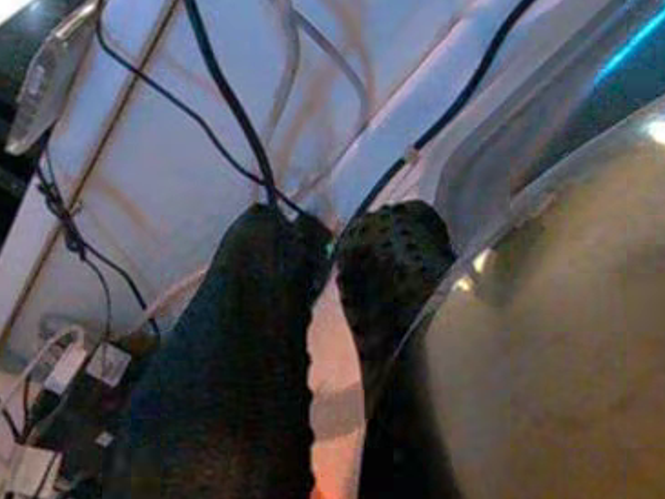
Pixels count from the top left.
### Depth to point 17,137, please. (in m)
0.519 metres

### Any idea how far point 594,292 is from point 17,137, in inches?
20.6 inches

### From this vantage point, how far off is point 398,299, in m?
0.086 metres

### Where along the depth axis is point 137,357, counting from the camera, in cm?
73.2 centimetres

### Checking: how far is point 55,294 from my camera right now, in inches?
29.9 inches

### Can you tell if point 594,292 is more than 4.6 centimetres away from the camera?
yes

